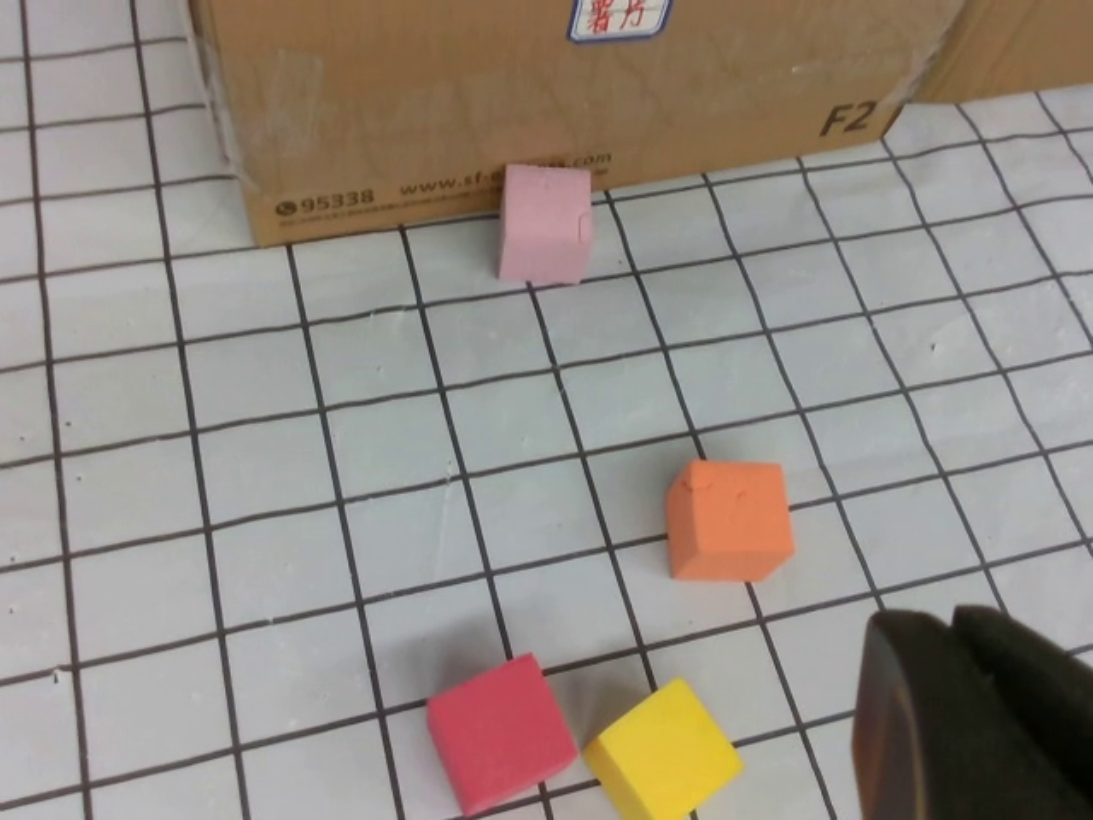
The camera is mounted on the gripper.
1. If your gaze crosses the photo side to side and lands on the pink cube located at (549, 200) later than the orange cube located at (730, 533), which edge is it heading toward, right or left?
left
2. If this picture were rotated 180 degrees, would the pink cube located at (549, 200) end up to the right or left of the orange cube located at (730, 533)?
right
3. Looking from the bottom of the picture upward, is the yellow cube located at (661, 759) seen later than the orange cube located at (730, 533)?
no
